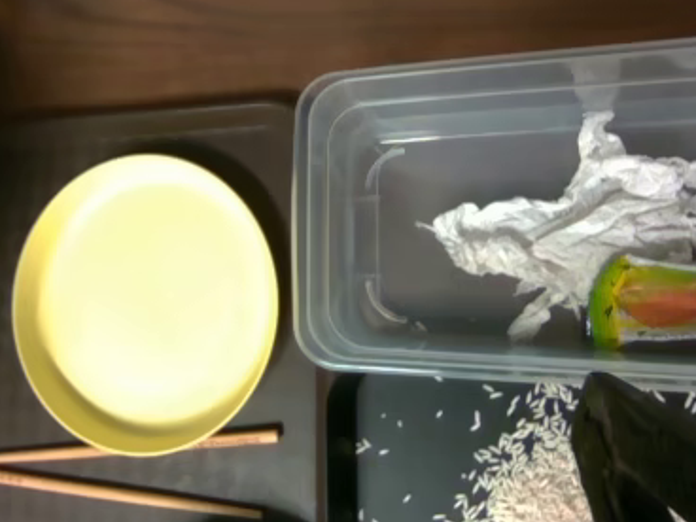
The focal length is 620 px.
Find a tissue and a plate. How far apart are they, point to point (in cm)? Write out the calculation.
Tissue: pixel (657, 208), depth ≈ 29.5 cm
Plate: pixel (144, 290), depth ≈ 40.4 cm
Offset across the image ≈ 27.4 cm
Depth offset = 40.4 − 29.5 = 10.9 cm
Total distance = √(offset across the image² + depth offset²) = √(27.4² + 10.9²) = 29.5 cm
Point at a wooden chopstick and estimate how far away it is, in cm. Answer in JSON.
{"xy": [120, 494], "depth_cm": 38.9}
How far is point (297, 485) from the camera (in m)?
0.356
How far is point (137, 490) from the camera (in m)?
0.386
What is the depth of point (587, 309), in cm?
30.7
